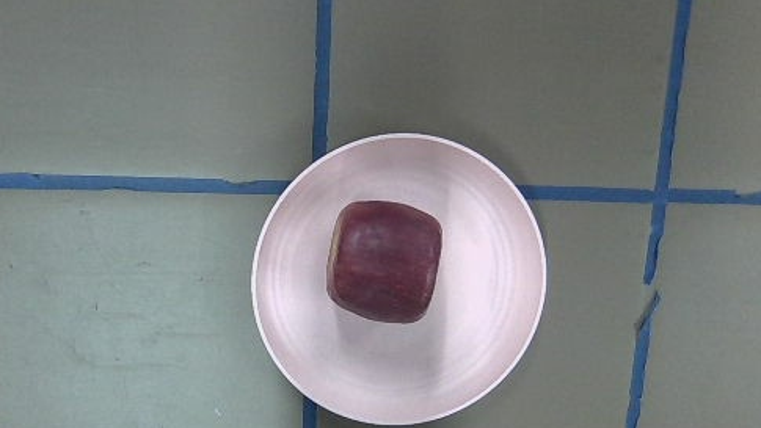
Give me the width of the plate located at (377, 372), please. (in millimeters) 193mm
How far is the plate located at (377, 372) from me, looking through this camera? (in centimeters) 51.0cm
